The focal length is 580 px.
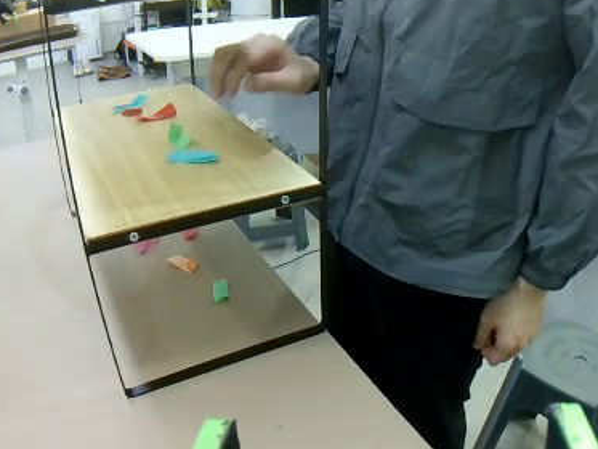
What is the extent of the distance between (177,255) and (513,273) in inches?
15.87

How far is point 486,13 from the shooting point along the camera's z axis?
510 millimetres

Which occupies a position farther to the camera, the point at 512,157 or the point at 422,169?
the point at 422,169

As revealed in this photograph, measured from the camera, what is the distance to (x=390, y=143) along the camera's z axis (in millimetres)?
622

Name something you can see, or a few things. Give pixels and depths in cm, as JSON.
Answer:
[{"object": "shelf", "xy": [178, 190], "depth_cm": 49.2}, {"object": "grey jacket", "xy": [497, 53], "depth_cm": 52.4}, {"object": "black stool", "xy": [577, 374], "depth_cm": 110.4}]

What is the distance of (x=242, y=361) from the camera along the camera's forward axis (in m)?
0.54

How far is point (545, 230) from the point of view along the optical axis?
1.770 feet

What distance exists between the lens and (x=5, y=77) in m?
3.94

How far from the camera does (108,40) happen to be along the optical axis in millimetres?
5843

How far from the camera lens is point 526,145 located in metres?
0.56

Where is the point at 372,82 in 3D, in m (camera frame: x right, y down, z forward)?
(0.082, -0.164, 0.650)

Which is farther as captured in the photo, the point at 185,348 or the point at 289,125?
the point at 289,125

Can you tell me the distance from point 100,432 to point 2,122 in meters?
3.62

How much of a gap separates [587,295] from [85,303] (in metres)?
1.99

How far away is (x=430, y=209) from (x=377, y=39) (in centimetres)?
20.1

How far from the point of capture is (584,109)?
18.86 inches

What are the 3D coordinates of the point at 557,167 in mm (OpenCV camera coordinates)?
(245, -57, 513)

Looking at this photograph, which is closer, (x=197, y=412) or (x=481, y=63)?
(x=197, y=412)
